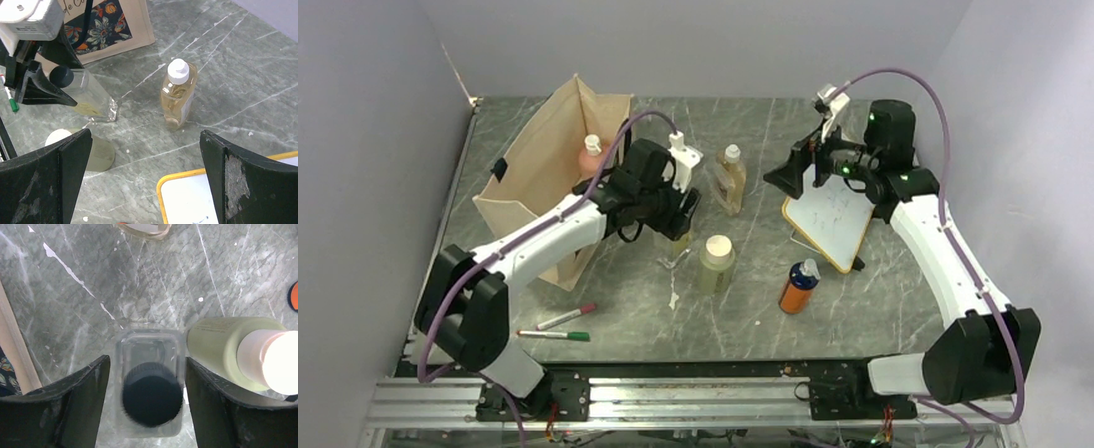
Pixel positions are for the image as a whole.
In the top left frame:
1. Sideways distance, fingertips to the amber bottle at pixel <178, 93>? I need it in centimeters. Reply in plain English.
Compared with the fingertips, the amber bottle at pixel <178, 93> sits off to the side by 4.2 cm right.
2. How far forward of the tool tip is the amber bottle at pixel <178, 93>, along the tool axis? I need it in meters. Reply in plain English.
The along-axis distance from the fingertips to the amber bottle at pixel <178, 93> works out to 0.113 m.
